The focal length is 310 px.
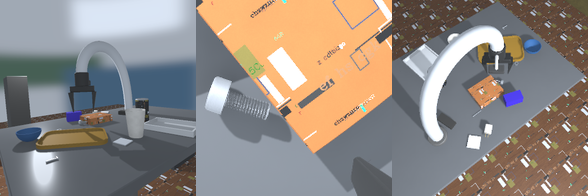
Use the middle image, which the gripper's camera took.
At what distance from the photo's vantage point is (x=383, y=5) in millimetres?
166

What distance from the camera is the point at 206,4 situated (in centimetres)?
15.5

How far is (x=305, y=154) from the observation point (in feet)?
0.737

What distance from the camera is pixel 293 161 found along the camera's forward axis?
225 mm
